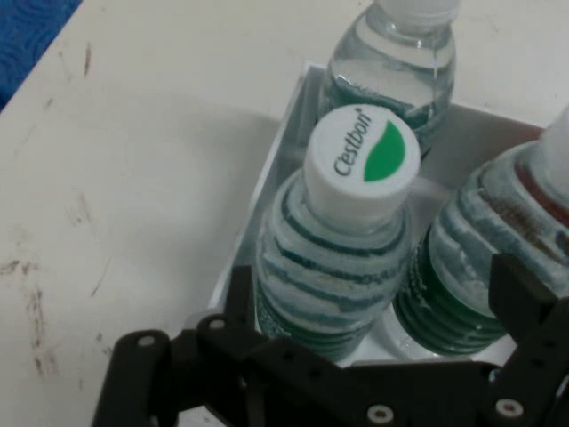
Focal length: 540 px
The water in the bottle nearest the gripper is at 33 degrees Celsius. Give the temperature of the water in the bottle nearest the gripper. 33 degrees Celsius
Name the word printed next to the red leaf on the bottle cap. The leaf is green; the word is C'estbon.
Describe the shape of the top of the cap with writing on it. The top of the cap is round.
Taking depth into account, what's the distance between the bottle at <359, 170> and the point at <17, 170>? 29 cm.
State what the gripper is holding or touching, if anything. The gripper's fingers are open around a bottle, but it doesn't appear to be holding anything.
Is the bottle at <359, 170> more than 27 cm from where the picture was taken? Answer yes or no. No.
